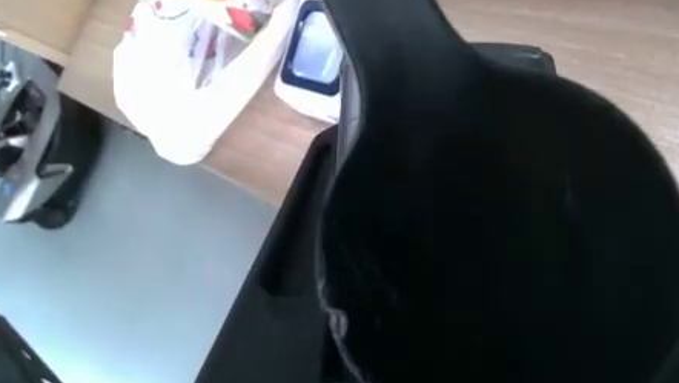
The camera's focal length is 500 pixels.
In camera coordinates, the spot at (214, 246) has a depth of 62.3 in.
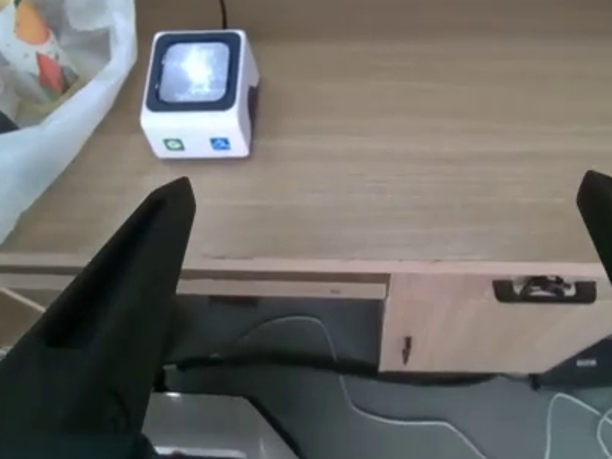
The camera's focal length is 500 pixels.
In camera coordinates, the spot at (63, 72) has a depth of 20.7 in.
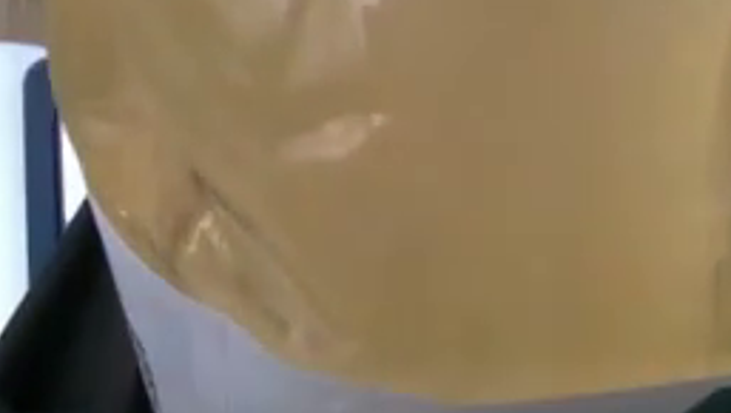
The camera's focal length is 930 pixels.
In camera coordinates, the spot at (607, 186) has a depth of 2.4 in.
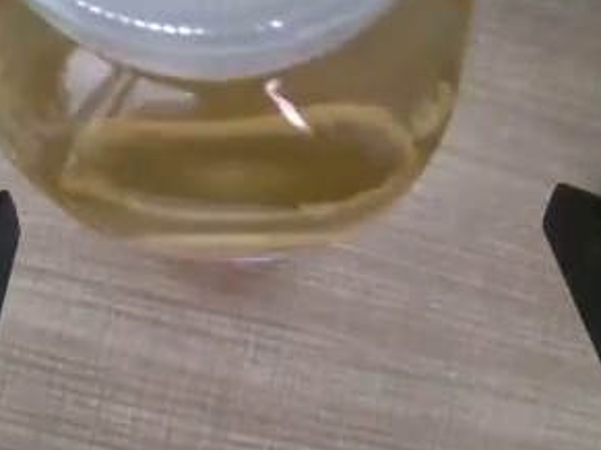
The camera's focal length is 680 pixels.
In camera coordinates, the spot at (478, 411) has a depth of 8.6 in.
